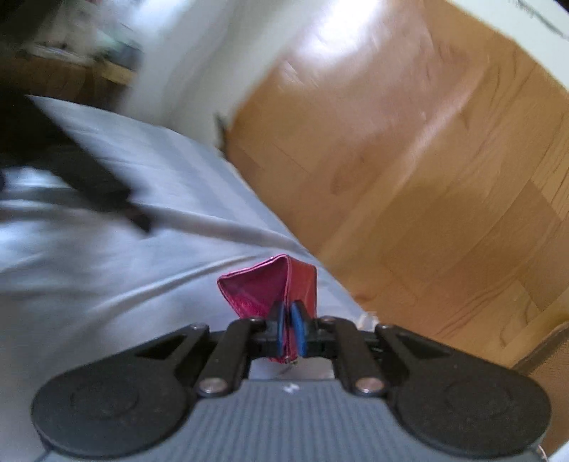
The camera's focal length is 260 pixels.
* **depth reading for the spot at pixel (108, 310):** 13.6 centimeters
* **distance camera to the spot at pixel (376, 113):** 36.1 centimeters
* **d_depth(the spot at pixel (182, 62), the spot at pixel (336, 132)):** 10.7 centimeters
* **the spot at pixel (237, 296) camera distance:** 13.9 centimeters
